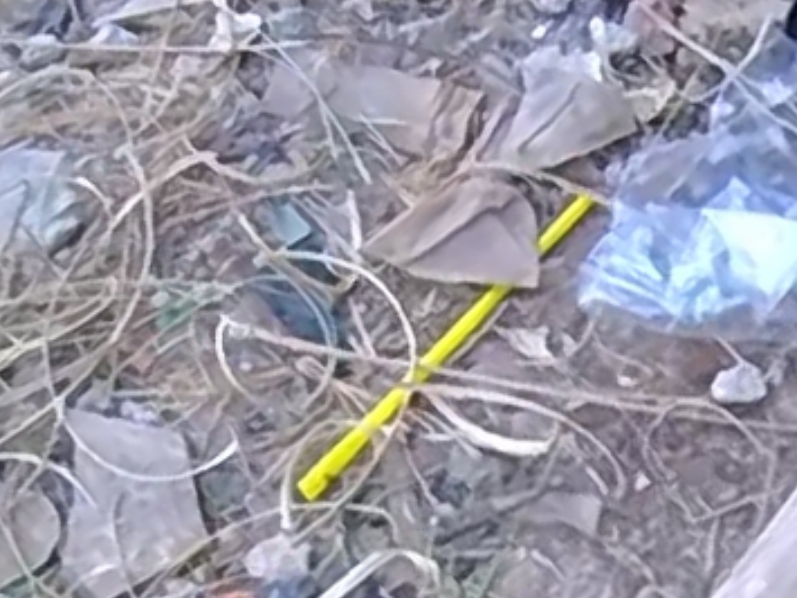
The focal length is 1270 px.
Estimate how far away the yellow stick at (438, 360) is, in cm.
52.3
